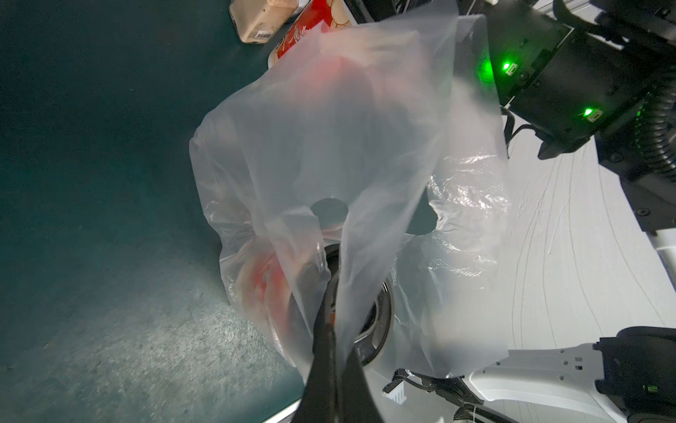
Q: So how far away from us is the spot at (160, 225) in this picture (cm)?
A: approximately 23.4 centimeters
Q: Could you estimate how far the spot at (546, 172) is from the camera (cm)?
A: approximately 59.1 centimeters
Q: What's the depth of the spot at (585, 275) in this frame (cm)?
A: approximately 53.8 centimeters
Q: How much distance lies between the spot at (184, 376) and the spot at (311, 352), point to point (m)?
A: approximately 0.199 meters
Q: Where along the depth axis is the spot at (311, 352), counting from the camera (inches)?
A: approximately 5.2 inches
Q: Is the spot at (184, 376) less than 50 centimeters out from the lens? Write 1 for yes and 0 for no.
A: 1
